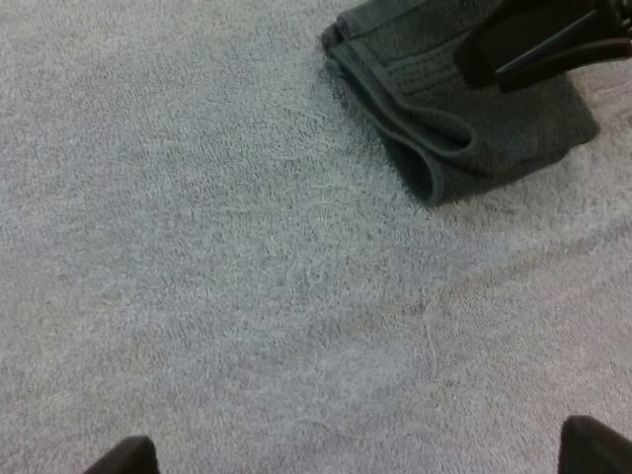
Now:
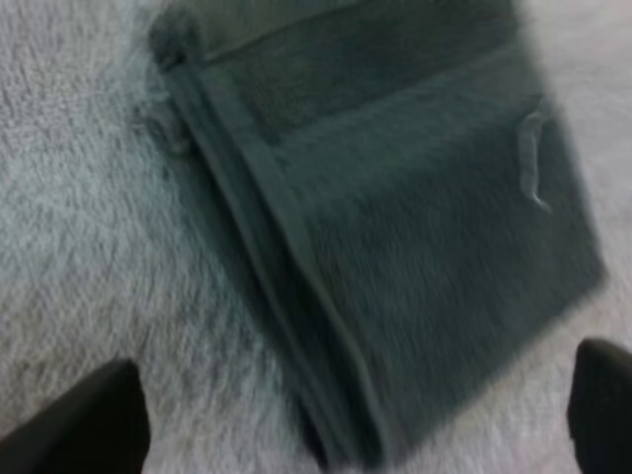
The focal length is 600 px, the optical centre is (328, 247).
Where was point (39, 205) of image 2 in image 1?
[284, 108]
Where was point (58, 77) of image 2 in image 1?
[287, 63]
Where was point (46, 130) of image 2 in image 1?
[285, 82]
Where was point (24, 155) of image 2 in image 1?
[277, 91]
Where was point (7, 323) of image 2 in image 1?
[278, 147]
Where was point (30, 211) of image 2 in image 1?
[281, 110]
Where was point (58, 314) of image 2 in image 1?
[296, 146]
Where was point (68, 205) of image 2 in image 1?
[296, 108]
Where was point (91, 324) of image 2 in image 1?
[310, 150]
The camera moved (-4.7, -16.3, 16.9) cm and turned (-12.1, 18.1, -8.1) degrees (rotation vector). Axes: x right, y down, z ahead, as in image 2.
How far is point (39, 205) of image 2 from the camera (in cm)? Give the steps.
In image 1: (284, 108)
Lens distortion: small
With the camera's turn undone = (284, 108) rotated by (12.1, -18.1, 8.1) degrees = (104, -73)
Parallax in y = -73 − 205 = -278 px
Pixels from centre = -73 − 247 = -320 px
Depth = (focal length × move down − pixels from centre × move ahead) / parallax = (600 × (-16.3) − (-320) × 16.9) / (-278) = (-9780 − (-5408)) / (-278) = -4372 / (-278) = 15.7 cm
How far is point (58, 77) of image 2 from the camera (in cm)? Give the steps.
In image 1: (287, 63)
Lens distortion: small
With the camera's turn undone = (287, 63) rotated by (12.1, -18.1, 8.1) degrees = (113, -128)
Parallax in y = -128 − 77 = -205 px
Pixels from centre = -128 − 247 = -375 px
Depth = (focal length × move down − pixels from centre × move ahead) / parallax = (600 × (-16.3) − (-375) × 16.9) / (-205) = (-9780 − (-6337.5)) / (-205) = -3442.5 / (-205) = 16.8 cm
